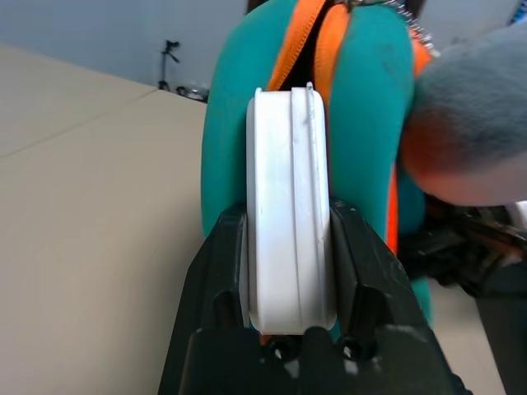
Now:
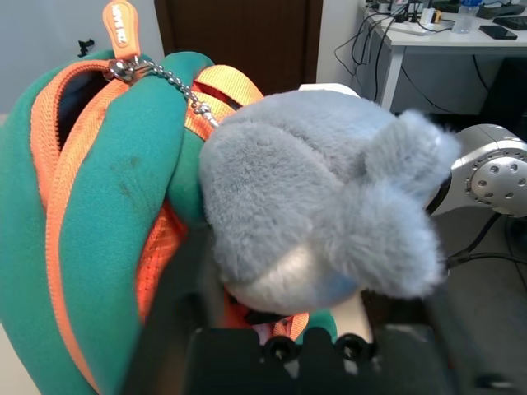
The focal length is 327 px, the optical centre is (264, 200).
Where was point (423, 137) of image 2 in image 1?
out of view
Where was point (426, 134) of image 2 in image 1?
out of view
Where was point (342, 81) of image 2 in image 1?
hidden
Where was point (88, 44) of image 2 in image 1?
[174, 45]
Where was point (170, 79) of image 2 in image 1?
[404, 14]
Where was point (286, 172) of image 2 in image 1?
out of view
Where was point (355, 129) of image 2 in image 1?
out of view
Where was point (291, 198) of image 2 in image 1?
out of view
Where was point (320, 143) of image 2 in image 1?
out of view
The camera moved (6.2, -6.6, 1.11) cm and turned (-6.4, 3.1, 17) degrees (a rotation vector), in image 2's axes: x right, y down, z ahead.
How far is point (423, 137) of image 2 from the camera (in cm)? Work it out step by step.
Same point in image 1: out of view, so can't triangulate
Estimated depth ≈ 7.3 cm
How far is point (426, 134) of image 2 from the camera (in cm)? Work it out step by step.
Same point in image 1: out of view, so can't triangulate
Estimated depth ≈ 7.3 cm
